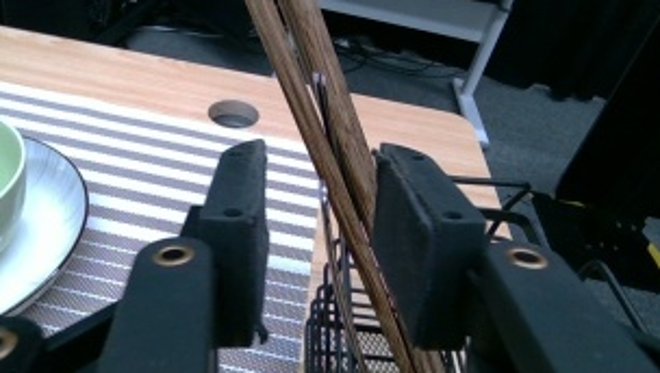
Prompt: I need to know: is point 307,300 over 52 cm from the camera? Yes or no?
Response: no

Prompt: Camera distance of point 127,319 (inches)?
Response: 2.2

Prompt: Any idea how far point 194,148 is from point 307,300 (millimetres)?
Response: 173

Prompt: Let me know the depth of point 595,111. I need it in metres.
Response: 2.109

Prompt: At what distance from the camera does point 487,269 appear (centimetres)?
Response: 7.4

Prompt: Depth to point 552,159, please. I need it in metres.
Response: 1.745

